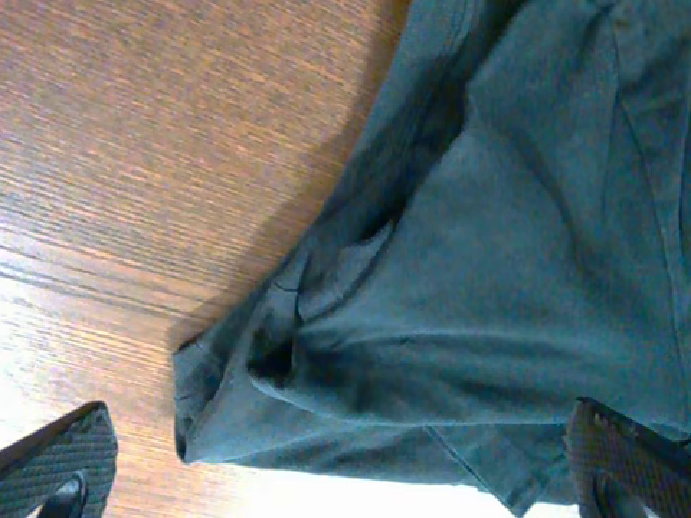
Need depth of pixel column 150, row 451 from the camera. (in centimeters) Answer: Approx. 22.4 cm
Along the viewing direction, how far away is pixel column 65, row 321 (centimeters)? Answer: Approx. 19.6 cm
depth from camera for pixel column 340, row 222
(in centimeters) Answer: Approx. 18.7 cm
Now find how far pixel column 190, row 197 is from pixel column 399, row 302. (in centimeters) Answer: Approx. 9.3 cm
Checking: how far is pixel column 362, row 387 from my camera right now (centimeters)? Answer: Approx. 20.1 cm
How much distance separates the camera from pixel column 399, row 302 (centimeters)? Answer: Approx. 18.6 cm
